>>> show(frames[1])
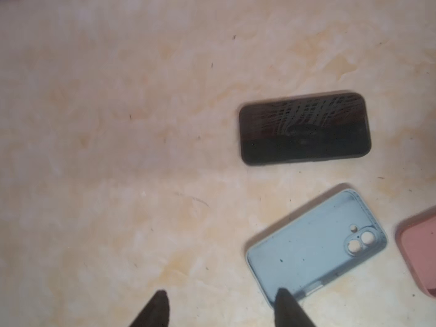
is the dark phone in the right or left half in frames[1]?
Right.
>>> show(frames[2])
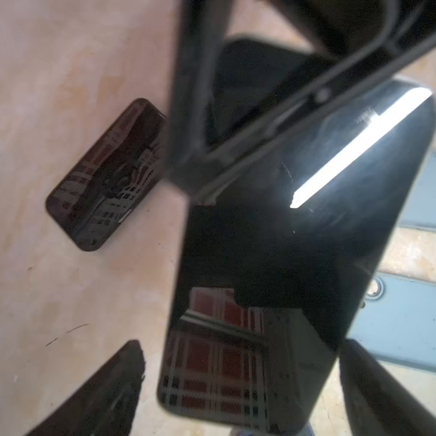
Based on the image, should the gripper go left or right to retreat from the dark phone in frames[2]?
Right.
